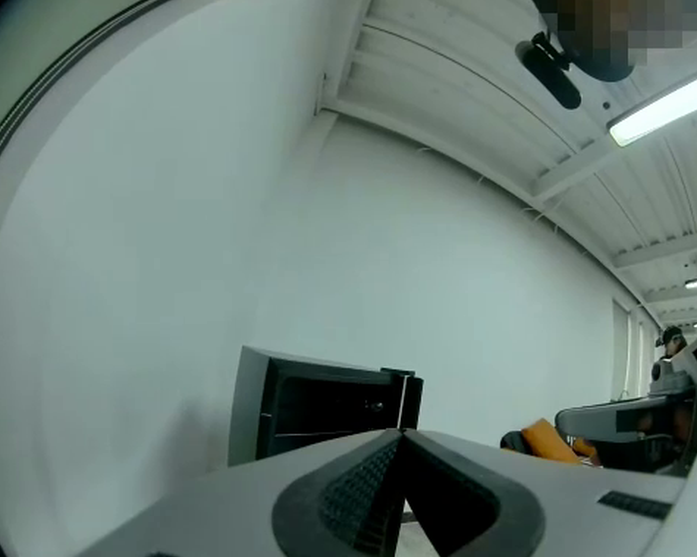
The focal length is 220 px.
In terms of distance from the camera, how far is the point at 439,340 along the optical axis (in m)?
1.26

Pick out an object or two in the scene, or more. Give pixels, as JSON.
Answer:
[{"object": "fridge", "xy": [310, 403]}]

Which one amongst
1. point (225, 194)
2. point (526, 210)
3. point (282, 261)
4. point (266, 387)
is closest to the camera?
point (266, 387)

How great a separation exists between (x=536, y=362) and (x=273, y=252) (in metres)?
2.07

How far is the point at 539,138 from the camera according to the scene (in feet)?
4.08

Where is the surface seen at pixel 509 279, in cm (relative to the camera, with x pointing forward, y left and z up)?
(146.8, -126.3, 3.5)

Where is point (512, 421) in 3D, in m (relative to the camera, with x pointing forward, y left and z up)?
(1.142, -1.208, -1.061)

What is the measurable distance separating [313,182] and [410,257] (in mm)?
791

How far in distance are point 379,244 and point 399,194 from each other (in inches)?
17.13

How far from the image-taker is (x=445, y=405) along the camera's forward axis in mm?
1142

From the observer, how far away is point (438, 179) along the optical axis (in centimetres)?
162.0

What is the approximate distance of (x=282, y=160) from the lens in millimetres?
1287

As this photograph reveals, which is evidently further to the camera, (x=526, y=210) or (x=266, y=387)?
(x=526, y=210)

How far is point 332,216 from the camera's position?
139.2 cm

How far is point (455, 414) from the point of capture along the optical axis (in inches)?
44.56

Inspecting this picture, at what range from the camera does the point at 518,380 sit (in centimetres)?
123.9

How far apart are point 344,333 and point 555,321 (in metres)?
1.89
